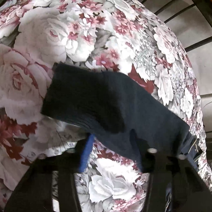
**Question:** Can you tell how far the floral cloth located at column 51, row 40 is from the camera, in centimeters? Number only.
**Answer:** 7.2

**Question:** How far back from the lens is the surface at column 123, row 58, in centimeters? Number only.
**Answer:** 11.5

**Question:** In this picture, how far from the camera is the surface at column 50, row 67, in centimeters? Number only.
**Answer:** 8.0

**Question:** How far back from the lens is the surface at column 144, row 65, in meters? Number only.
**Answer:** 0.135

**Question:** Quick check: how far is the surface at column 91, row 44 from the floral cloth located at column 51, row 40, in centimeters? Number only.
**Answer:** 4.4

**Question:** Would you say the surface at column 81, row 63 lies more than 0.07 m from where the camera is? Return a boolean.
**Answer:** true

